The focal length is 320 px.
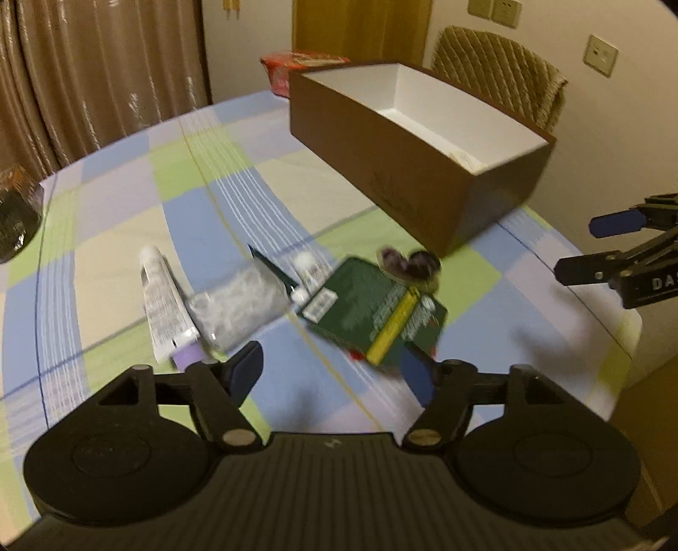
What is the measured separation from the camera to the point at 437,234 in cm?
32.4

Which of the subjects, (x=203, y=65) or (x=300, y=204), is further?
(x=203, y=65)

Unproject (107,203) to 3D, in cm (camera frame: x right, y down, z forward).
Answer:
(-34.1, -10.3, 38.3)

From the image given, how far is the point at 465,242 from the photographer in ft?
1.160

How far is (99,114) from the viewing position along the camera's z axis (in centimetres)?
100.6

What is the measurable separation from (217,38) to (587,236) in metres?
1.484

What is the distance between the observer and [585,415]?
54mm

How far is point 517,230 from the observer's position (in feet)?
1.251

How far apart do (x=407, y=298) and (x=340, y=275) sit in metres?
0.062

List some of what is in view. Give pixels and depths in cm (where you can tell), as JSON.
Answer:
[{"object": "green card pack", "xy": [373, 314], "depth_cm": 25.2}, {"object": "open brown box", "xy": [420, 191], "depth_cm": 31.7}, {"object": "silvery packet", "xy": [237, 303], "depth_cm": 27.3}, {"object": "purple cap", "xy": [188, 355]}, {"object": "small white bottle", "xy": [307, 271], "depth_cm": 29.5}, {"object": "padded chair", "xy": [500, 64], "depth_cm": 63.3}]

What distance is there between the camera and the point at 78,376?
0.746 feet

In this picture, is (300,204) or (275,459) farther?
(300,204)

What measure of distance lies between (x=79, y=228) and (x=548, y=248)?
0.670 m

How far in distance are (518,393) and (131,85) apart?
5.238ft

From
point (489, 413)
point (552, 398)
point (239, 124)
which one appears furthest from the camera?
point (239, 124)

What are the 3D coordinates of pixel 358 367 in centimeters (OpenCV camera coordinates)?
(2.2, 8.2, 26.2)

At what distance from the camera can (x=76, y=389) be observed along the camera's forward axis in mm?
219

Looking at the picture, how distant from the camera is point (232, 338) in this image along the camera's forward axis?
261 mm
